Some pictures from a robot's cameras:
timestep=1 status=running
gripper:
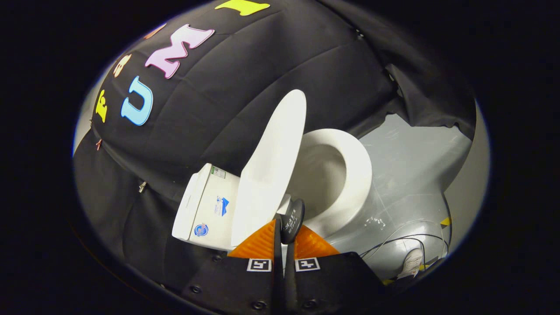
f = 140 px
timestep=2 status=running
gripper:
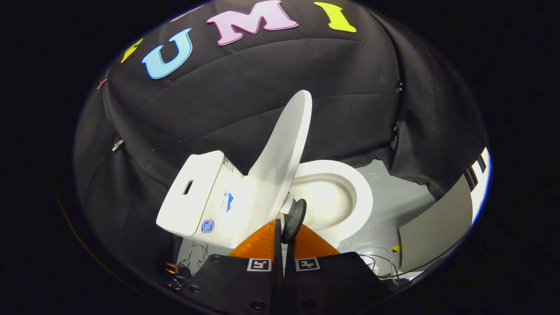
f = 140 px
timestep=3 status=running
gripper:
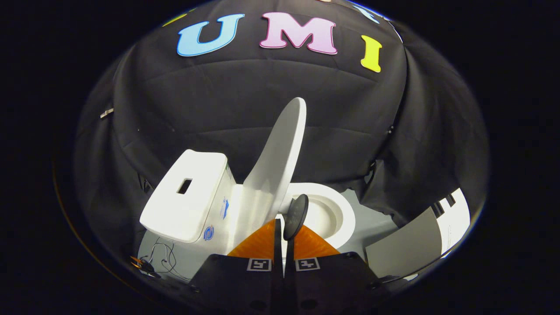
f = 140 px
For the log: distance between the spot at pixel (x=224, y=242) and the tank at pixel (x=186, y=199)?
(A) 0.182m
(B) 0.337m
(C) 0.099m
A
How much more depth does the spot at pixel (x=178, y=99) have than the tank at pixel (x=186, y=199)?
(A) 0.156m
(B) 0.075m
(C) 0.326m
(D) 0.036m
A
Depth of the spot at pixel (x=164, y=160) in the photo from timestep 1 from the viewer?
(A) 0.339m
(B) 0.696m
B
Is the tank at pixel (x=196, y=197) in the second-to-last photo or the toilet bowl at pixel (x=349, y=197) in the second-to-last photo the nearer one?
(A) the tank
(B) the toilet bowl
A
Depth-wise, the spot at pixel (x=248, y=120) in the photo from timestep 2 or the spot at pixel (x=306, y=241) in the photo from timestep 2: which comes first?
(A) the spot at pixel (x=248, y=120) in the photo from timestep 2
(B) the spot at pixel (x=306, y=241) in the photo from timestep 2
B
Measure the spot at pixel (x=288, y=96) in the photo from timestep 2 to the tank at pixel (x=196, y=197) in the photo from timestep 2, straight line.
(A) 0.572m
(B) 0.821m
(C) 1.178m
A
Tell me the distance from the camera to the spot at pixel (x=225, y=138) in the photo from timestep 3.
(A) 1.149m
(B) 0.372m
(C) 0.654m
C
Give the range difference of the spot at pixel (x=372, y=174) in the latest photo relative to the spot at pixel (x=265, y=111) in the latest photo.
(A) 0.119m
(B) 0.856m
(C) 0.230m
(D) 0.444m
D
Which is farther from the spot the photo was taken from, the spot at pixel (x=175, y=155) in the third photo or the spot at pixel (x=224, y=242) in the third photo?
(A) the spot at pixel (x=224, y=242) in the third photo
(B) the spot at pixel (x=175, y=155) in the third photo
B
